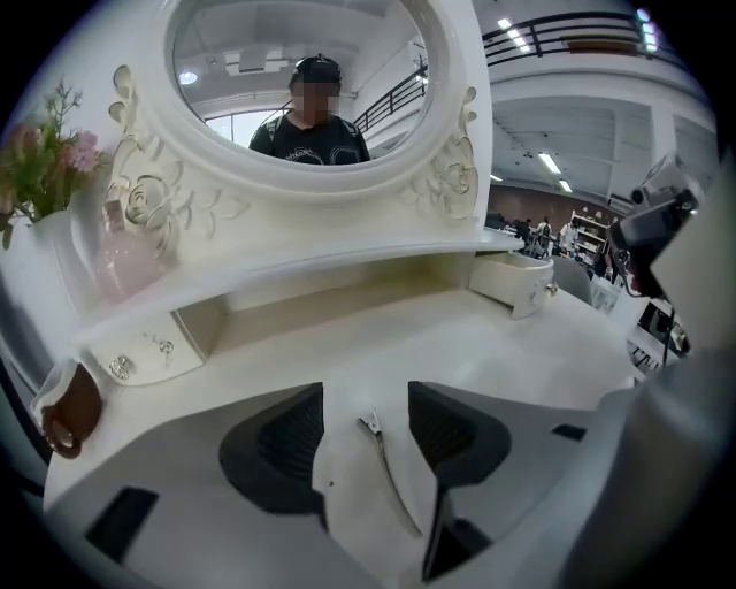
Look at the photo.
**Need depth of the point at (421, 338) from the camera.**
The point at (421, 338) sits about 0.190m away.

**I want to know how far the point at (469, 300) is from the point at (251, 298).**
That's roughly 0.347m.

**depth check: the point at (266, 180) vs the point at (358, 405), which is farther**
That's the point at (266, 180).

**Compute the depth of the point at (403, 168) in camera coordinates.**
The point at (403, 168) sits about 0.233m away.

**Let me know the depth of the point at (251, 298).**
It's roughly 0.238m from the lens.

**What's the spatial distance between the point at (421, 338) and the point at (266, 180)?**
Looks like 0.267m.

